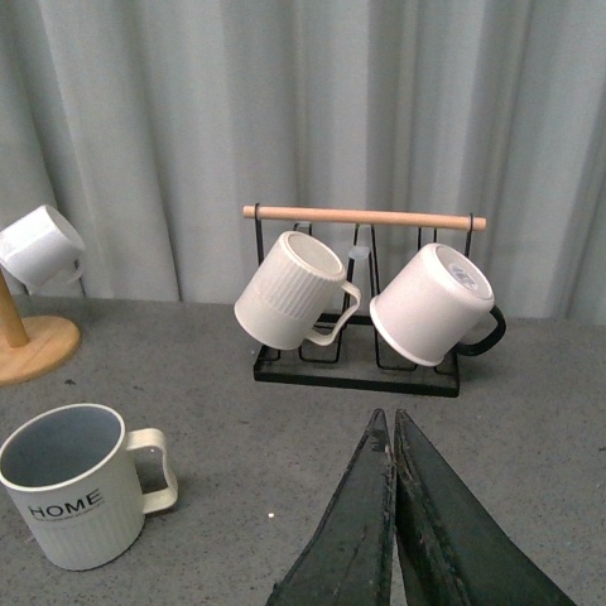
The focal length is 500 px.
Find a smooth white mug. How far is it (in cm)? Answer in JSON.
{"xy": [41, 243], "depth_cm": 52.7}
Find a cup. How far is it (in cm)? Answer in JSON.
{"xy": [66, 467], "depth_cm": 37.8}
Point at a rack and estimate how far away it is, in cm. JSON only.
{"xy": [24, 347], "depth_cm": 59.6}
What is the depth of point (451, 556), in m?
0.063
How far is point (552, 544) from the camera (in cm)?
38.4
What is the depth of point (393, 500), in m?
0.080
